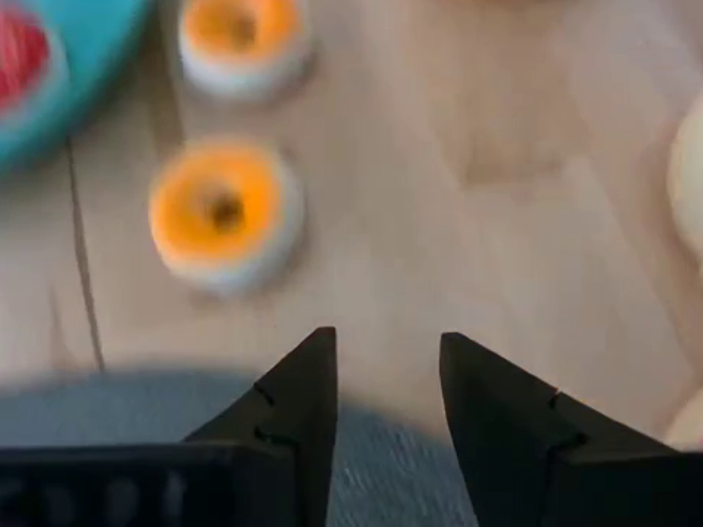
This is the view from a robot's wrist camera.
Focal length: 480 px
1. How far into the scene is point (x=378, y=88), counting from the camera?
194 mm
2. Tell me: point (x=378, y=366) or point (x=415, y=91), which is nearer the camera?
point (x=378, y=366)
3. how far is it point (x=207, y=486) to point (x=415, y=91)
183 mm
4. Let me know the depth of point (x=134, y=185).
191 mm
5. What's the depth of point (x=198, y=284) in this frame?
170 mm
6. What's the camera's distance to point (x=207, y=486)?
36 mm
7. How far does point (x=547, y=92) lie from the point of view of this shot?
186 mm
